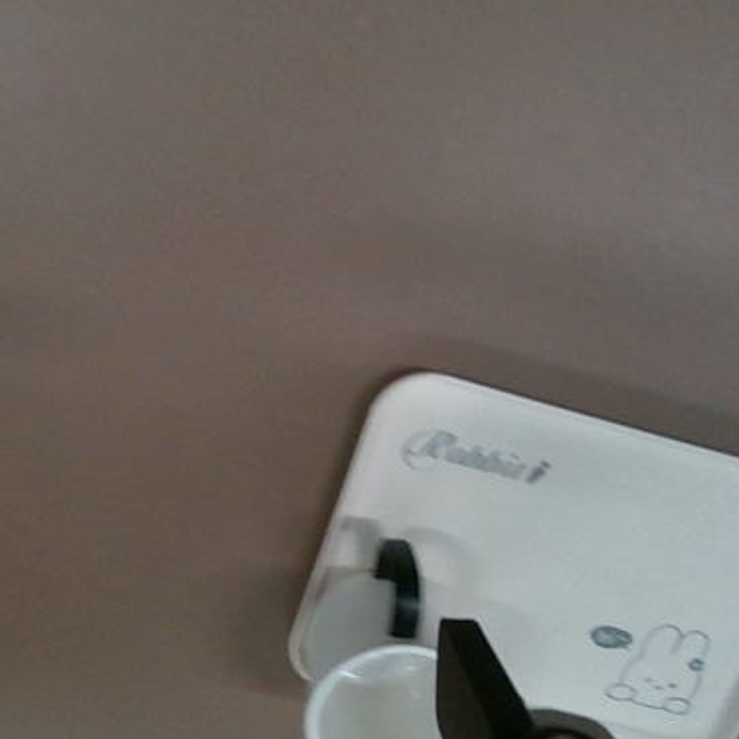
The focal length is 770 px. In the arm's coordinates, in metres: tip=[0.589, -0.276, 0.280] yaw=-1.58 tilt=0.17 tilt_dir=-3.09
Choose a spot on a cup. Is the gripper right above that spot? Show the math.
Cup: at (382, 722)
Going straight down, the gripper lands at: (234, 354)
Offset right in the picture ≈ 0.082 m
Offset up in the picture ≈ -0.217 m
Picture right, in the arm's axes = (cos(yaw), sin(yaw)) = (cos(-1.58), sin(-1.58)) = (-0.009, -1.000)
Picture up, in the arm's axes = (-sin(yaw), cos(yaw)) = (1.000, -0.009)
Move = offset right · picture right + offset up · picture up = 0.082 · (-0.009, -1.000) + (-0.217) · (1.000, -0.009) = (-0.218, -0.080) m
Target = tip + move = (0.589, -0.276) + (-0.218, -0.080) = (0.371, -0.356) m
Distance to move = √((-0.218)² + (-0.080)²) = 0.232 m
Lined up (within 0.02 m)? 0.232 ≥ 0.02, so no
